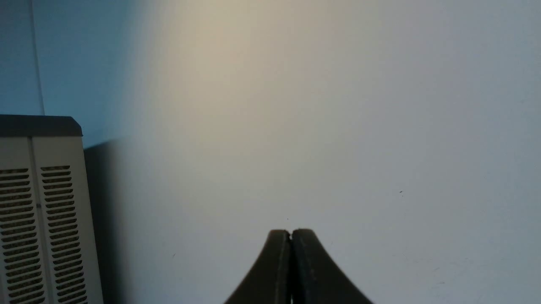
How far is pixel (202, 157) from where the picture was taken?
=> roughly 343 mm
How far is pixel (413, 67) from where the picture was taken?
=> roughly 225 mm
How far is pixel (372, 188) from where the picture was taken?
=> roughly 246 mm
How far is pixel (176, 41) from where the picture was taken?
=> roughly 354 mm
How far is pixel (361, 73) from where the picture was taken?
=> roughly 245 mm
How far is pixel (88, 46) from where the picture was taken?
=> roughly 450 mm
